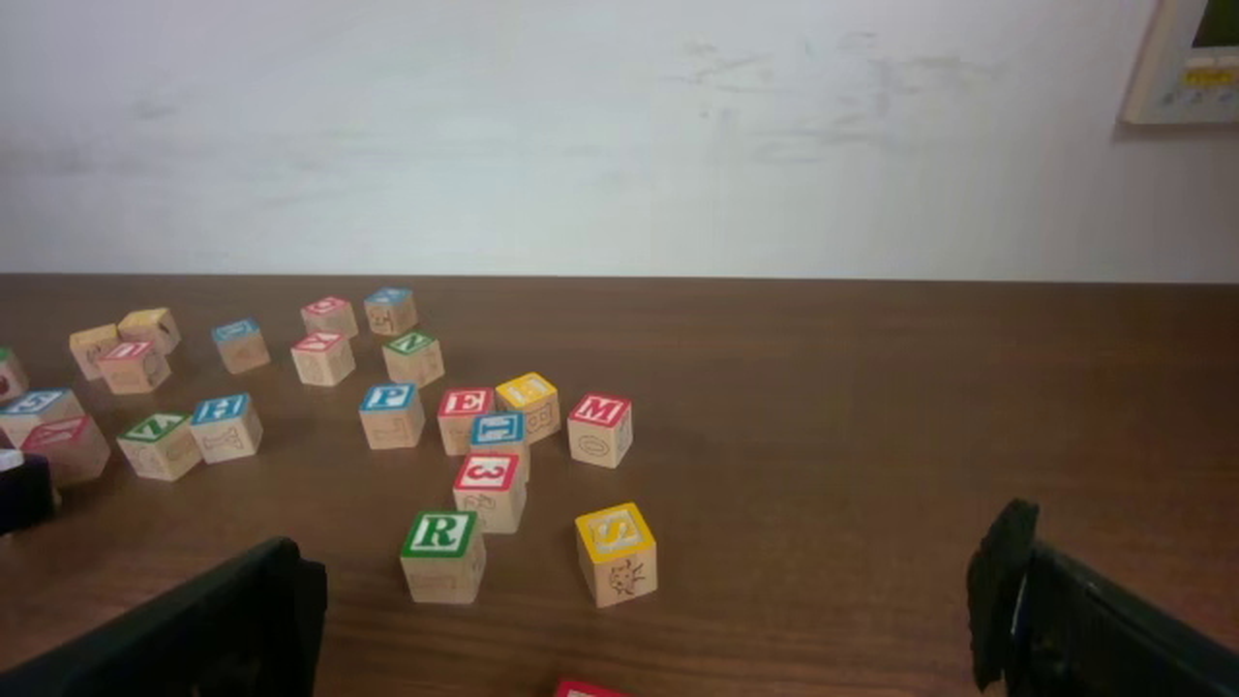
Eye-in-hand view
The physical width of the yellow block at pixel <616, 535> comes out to 28 mm.
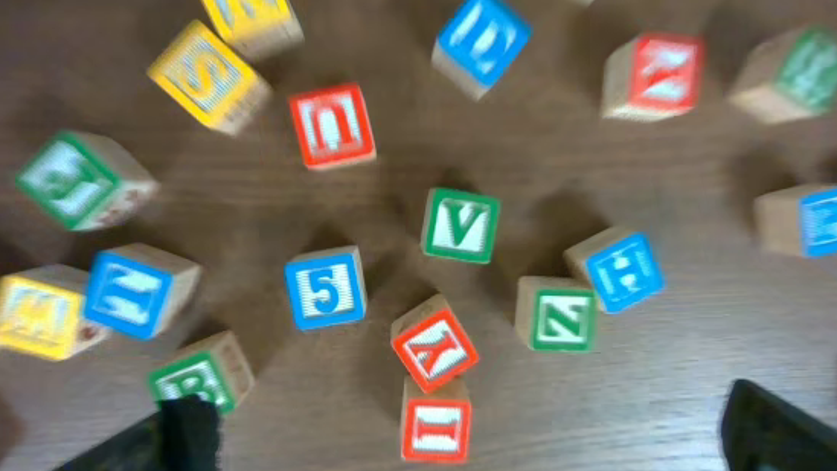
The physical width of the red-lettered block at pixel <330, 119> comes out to 30 mm.
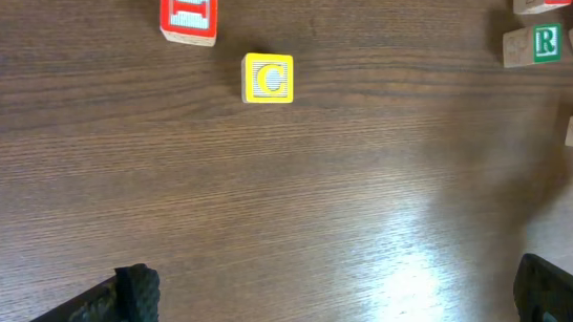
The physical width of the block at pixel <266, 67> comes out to 32 mm.
